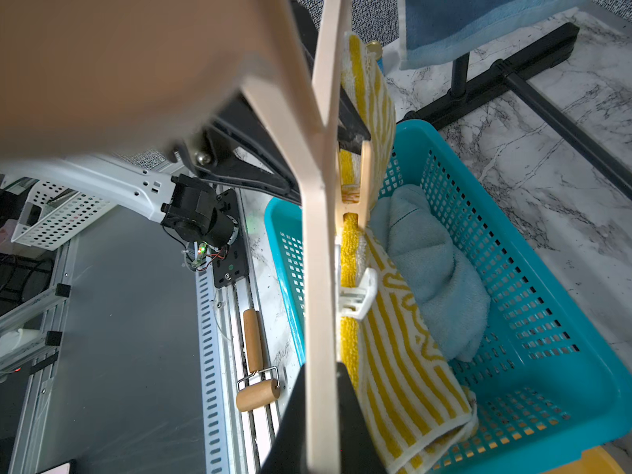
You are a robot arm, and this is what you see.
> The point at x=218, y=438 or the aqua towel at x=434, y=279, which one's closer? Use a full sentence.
Of the point at x=218, y=438 and the aqua towel at x=434, y=279, the one nearer the lens is the aqua towel at x=434, y=279.
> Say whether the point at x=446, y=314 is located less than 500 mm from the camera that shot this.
Yes.
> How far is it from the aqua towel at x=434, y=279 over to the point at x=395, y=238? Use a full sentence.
A string stretched from the aqua towel at x=434, y=279 to the point at x=395, y=238 would measure 72 mm.
